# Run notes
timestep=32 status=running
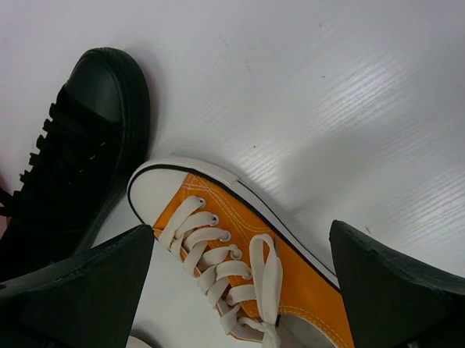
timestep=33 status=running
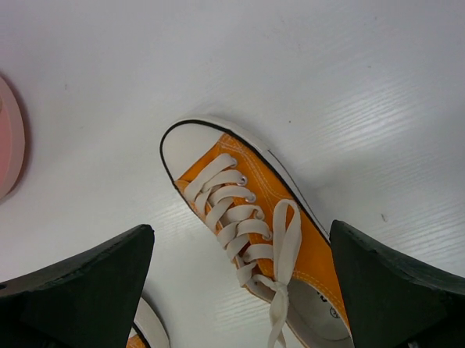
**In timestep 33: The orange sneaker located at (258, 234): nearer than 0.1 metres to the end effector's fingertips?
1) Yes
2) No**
1

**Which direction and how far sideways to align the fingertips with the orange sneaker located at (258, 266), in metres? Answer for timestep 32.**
0.010 metres right

